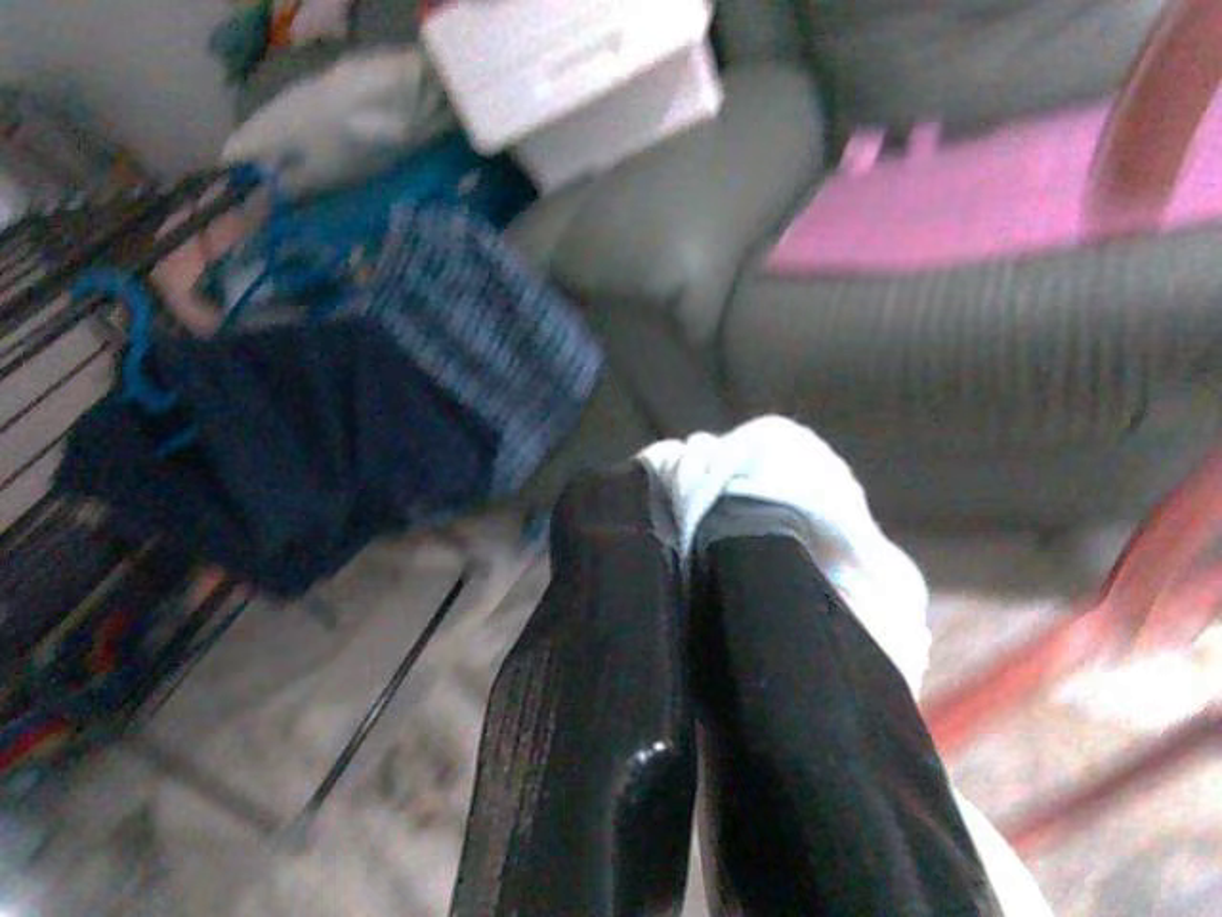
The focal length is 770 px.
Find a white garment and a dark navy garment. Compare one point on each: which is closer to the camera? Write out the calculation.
White garment: pixel (770, 459), depth: about 9.1 cm
Dark navy garment: pixel (329, 444), depth: about 79.8 cm
Comparison: 9.1 < 79.8
Closer: white garment
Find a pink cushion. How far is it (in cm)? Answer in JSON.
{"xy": [999, 195], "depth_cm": 88.5}
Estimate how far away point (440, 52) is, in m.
1.066
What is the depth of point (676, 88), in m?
1.078
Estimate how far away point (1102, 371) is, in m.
0.742
